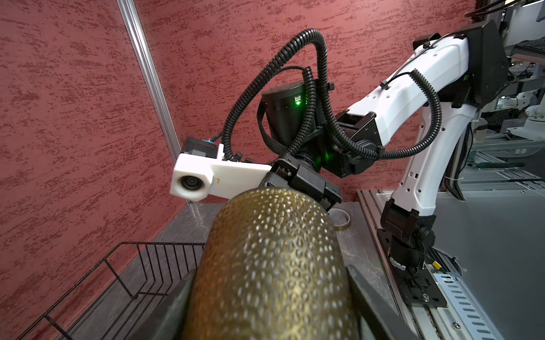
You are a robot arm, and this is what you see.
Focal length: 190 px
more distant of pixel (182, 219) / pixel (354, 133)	pixel (182, 219)
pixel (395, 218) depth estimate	39.0cm
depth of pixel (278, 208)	8.5cm
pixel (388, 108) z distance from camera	25.3cm
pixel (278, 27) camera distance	59.0cm
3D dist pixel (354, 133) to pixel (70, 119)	65.3cm
